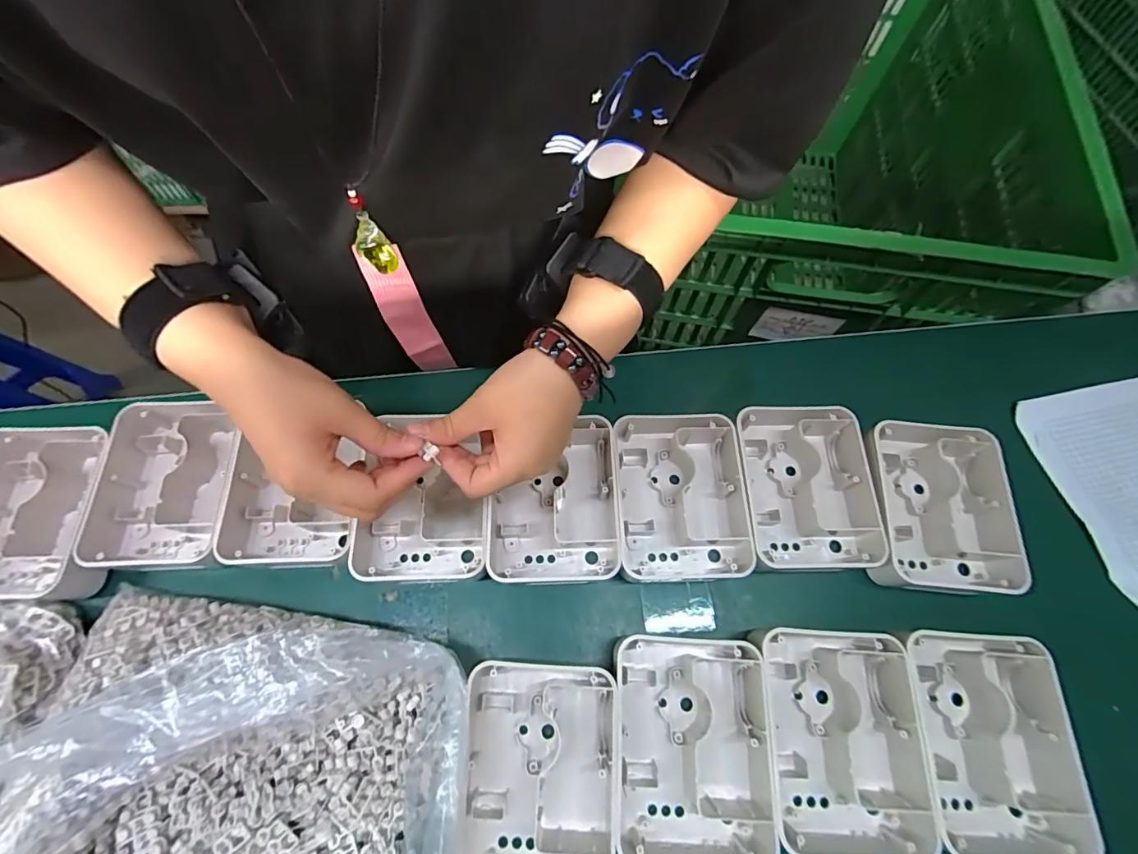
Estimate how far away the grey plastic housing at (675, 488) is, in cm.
39.5
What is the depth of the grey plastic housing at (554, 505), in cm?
39.1
